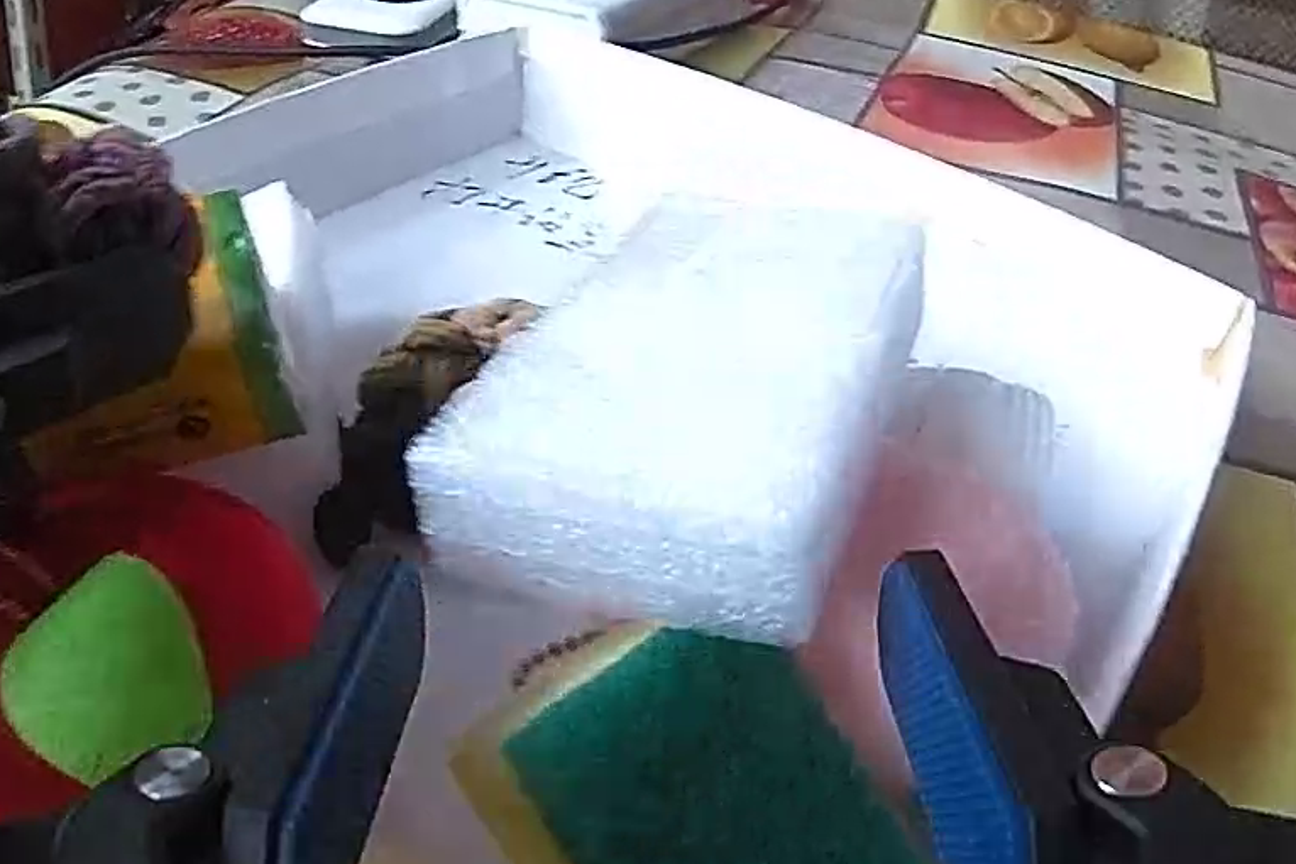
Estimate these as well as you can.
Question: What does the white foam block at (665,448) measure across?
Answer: approximately 4.9 cm

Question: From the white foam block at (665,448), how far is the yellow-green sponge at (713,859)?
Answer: approximately 4.8 cm

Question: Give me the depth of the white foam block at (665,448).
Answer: approximately 12.1 cm

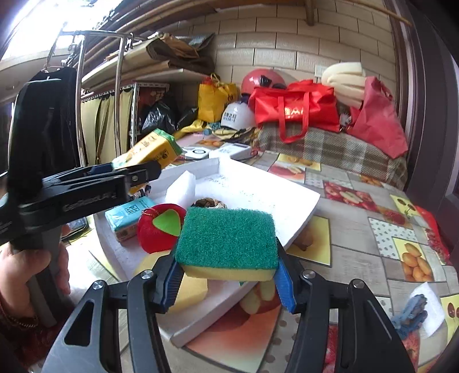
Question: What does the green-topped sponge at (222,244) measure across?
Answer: approximately 5.8 cm

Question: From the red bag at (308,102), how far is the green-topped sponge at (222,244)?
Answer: approximately 70.6 cm

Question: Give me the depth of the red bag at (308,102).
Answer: approximately 58.5 cm

